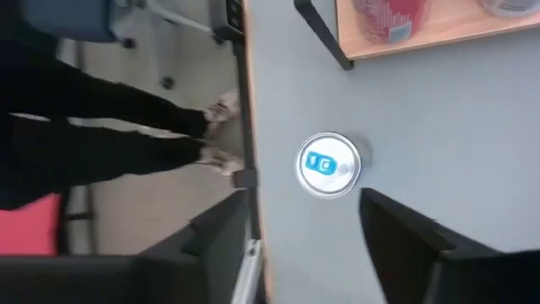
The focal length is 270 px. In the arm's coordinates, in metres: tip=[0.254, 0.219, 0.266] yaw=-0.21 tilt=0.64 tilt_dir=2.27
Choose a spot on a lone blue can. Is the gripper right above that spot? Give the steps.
Lone blue can: pixel (328, 165)
Spot straight below the gripper: (384, 172)
Offset right in the image ≈ -0.022 m
Offset up in the image ≈ 0.011 m
Image right, in the arm's axes = (cos(yaw), sin(yaw)) = (cos(-0.21), sin(-0.21)) = (0.978, -0.208)
Image up, in the arm's axes = (-sin(yaw), cos(yaw)) = (0.208, 0.978)
Move = offset right × image right + offset up × image up = -0.022 × (0.978, -0.208) + 0.011 × (0.208, 0.978) = (-0.019, 0.015) m
Goal = tip + move = (0.254, 0.219) + (-0.019, 0.015) = (0.235, 0.234) m
Distance to move = √((-0.019)² + 0.015²) = 0.024 m
Lined up (within 0.02 m)? 0.024 ≥ 0.02, so no
